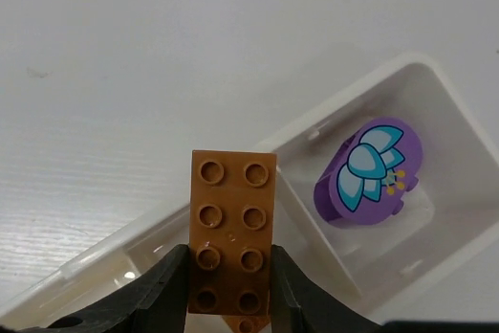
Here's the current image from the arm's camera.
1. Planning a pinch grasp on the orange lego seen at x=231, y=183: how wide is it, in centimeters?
3 cm
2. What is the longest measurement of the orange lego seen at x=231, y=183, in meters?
0.06 m
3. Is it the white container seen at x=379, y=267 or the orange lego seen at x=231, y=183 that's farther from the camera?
The white container
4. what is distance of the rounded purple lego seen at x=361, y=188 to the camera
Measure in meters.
0.20 m
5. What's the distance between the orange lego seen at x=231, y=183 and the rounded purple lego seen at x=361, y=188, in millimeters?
88 mm
